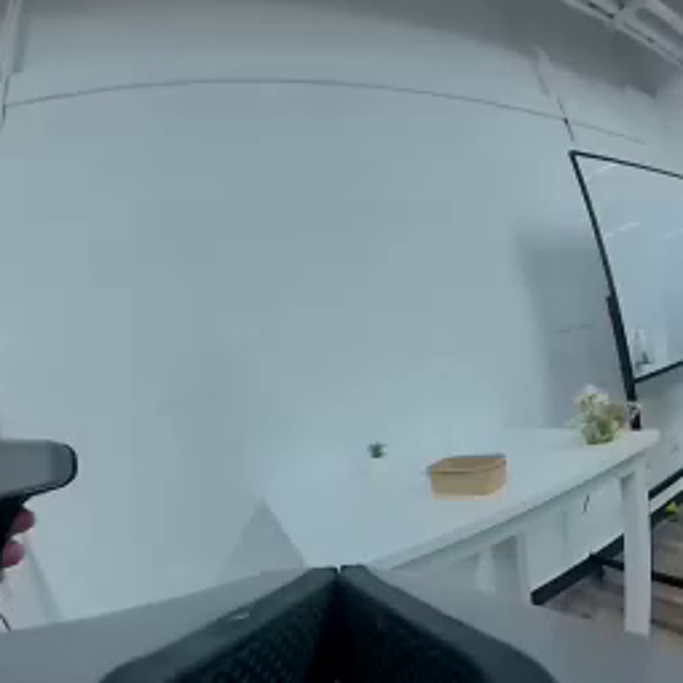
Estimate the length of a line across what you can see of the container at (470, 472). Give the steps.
Real size ≈ 17.2 cm
Edges: (429, 479), (507, 474)
Size in the image = √((507 - 429)² + (479 - 474)²) = 78 px
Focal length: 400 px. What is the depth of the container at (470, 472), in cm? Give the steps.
Distance from the camera = focal length × real size / size in the image = 400 × 17.2 / 78 = 88.2 cm
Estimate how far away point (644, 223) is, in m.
1.52
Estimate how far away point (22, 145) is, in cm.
106.0
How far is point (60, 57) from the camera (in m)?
1.12
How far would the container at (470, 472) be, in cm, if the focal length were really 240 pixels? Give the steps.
Distance from the camera = focal length × real size / size in the image = 240 × 17.2 / 78 = 52.9 cm
